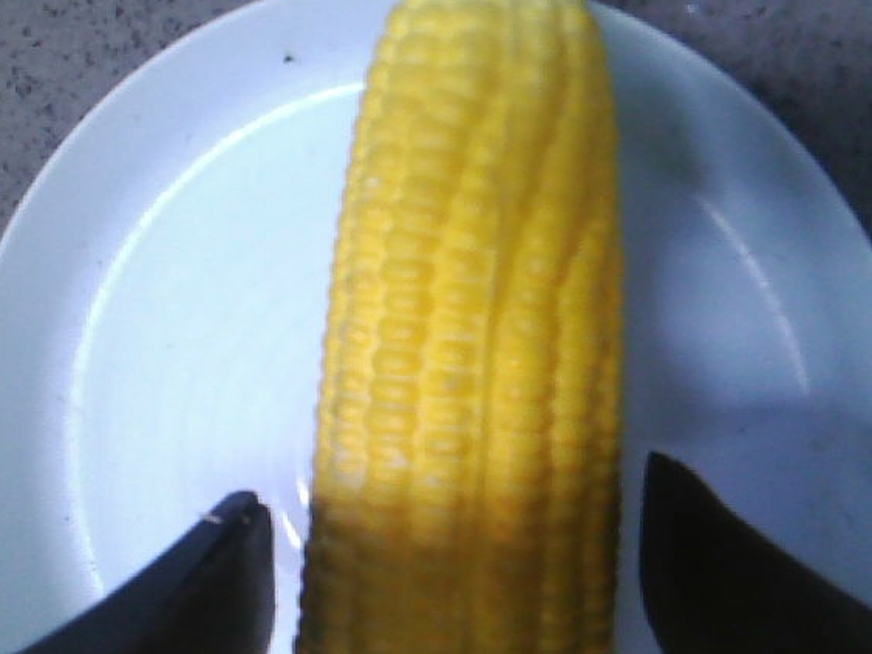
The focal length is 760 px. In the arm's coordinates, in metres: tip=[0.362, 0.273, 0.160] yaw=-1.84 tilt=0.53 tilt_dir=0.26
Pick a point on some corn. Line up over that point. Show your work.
Corn: at (459, 563)
Where the gripper would land: (465, 542)
Offset right in the image ≈ 0.004 m
Offset up in the image ≈ 0.000 m
Image right, in the arm's axes = (cos(yaw), sin(yaw)) = (cos(-1.84), sin(-1.84)) = (-0.266, -0.964)
Image up, in the arm's axes = (-sin(yaw), cos(yaw)) = (0.964, -0.266)
Move = offset right * image right + offset up * image up = 0.004 * (-0.266, -0.964) + 0.000 * (0.964, -0.266) = (-0.001, -0.004) m
Target = tip + move = (0.362, 0.273) + (-0.001, -0.004) = (0.361, 0.269) m
Distance to move = sqrt((-0.001)^2 + (-0.004)^2) = 0.004 m
Lined up to begin with (within 0.02 m)? 0.004 < 0.02, so yes
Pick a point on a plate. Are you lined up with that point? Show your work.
Plate: at (139, 373)
Where the gripper would land: (465, 542)
Offset right in the image ≈ -0.082 m
Offset up in the image ≈ 0.030 m
Image right, in the arm's axes = (cos(yaw), sin(yaw)) = (cos(-1.84), sin(-1.84)) = (-0.266, -0.964)
Image up, in the arm's axes = (-sin(yaw), cos(yaw)) = (0.964, -0.266)
Move = offset right * image right + offset up * image up = -0.082 * (-0.266, -0.964) + 0.030 * (0.964, -0.266) = (0.051, 0.071) m
Target = tip + move = (0.362, 0.273) + (0.051, 0.071) = (0.413, 0.344) m
Distance to move = sqrt(0.051^2 + 0.071^2) = 0.087 m
Lined up (within 0.02 m)? 0.087 >= 0.02, so no
